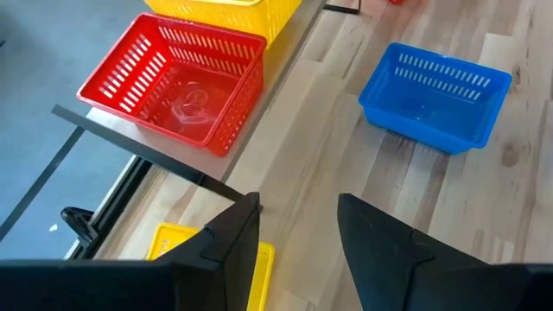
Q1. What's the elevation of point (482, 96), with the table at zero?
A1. 0.8 inches

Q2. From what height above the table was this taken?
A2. 14.9 inches

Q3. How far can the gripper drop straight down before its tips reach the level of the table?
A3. 10.7 inches

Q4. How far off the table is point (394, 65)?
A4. 1.0 inches

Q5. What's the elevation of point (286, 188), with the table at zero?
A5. 0.0 inches

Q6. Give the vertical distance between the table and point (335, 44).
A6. 0.0 inches

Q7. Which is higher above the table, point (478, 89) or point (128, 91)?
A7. Point (128, 91)

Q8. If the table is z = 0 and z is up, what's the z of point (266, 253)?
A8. 2.0 inches

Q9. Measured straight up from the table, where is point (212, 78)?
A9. 5.7 inches

